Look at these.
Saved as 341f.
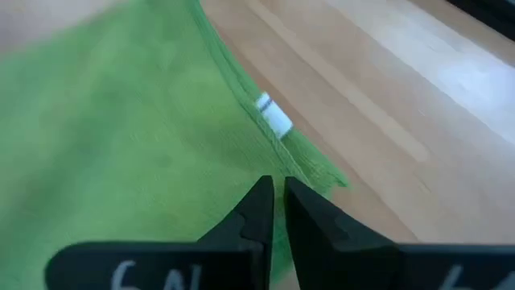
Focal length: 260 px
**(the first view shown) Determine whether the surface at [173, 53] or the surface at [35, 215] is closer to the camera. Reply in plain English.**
The surface at [35, 215] is nearer.

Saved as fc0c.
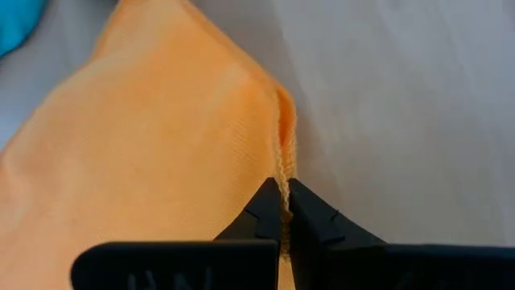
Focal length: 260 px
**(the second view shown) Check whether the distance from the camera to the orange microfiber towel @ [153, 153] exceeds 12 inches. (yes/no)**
no

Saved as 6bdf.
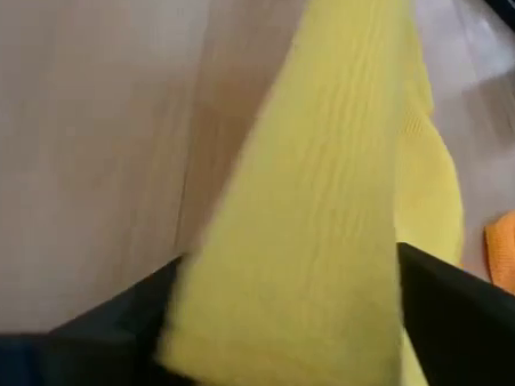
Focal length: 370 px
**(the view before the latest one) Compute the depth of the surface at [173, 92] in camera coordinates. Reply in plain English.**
It's 6 inches away.

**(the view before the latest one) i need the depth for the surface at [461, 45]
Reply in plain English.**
It's roughly 5 inches from the lens.

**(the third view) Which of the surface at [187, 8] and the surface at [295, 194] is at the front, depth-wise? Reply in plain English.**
The closer one is the surface at [295, 194].

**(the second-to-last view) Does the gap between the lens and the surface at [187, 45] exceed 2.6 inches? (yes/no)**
yes

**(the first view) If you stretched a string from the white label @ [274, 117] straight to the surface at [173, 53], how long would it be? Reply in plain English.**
Straight line: 3 inches.

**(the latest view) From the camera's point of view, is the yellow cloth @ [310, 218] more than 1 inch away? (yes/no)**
yes

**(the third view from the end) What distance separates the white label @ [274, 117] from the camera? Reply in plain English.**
I'd say 6 inches.

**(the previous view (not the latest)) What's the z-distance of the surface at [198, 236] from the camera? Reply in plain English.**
It's about 6 inches away.

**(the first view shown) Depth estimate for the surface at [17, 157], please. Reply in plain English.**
Approximately 5 inches.

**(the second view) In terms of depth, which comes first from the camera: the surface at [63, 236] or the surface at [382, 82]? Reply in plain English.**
The surface at [382, 82] sits closer.

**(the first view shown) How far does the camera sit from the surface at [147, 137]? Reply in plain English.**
5 inches.

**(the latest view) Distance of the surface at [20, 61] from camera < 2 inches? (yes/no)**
no

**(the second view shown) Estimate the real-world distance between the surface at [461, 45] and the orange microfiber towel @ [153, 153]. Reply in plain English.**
Close to 7 inches.

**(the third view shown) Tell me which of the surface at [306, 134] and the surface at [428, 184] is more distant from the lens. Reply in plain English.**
That would be the surface at [428, 184].

